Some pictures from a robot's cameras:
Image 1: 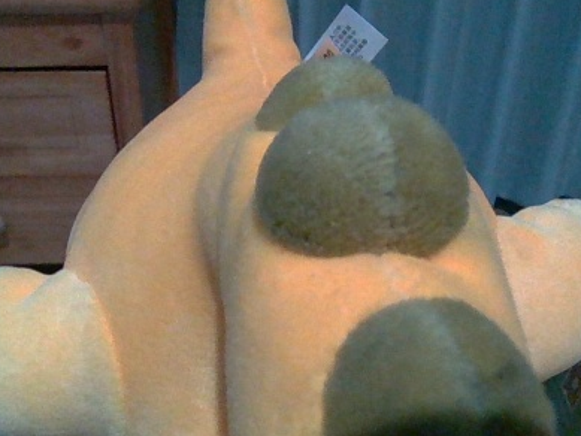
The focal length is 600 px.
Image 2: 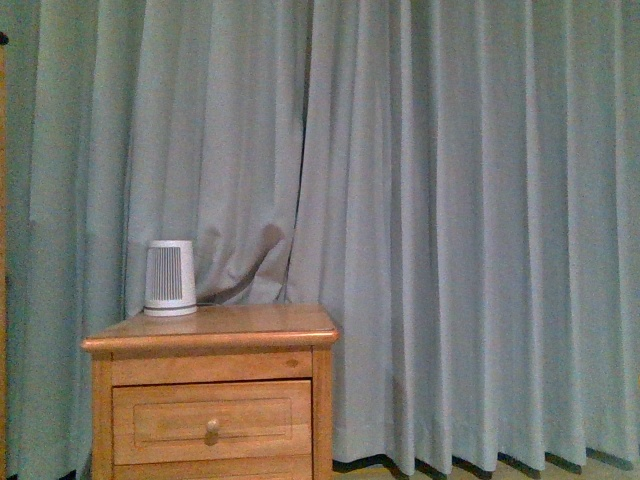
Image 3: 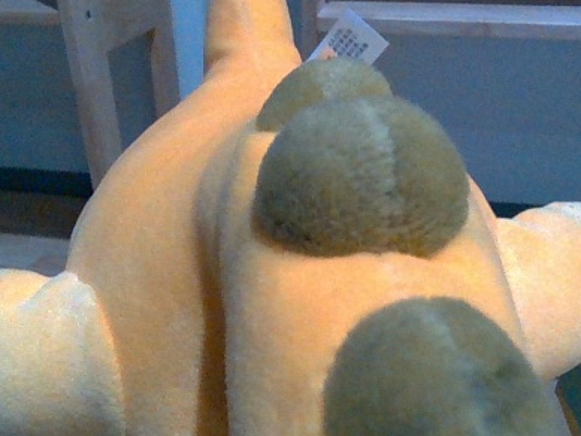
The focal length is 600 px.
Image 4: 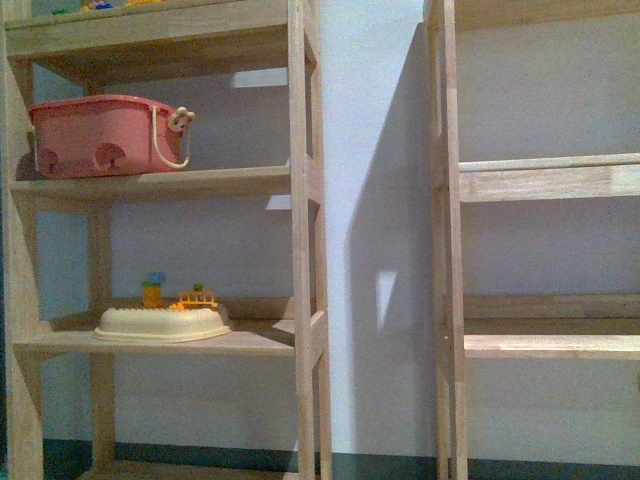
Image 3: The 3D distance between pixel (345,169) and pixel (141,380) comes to 7.9 cm.
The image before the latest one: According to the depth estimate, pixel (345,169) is 6.3 cm from the camera.
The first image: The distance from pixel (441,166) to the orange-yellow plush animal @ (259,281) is 2.6 cm.
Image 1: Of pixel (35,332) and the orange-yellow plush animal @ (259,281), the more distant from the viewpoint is pixel (35,332).
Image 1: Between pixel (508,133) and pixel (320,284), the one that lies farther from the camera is pixel (508,133).
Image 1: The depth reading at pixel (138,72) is 78.9 cm.
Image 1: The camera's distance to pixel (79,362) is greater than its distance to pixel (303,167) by 5.7 cm.
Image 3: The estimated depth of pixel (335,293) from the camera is 6.2 cm.
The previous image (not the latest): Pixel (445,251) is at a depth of 6.7 cm.
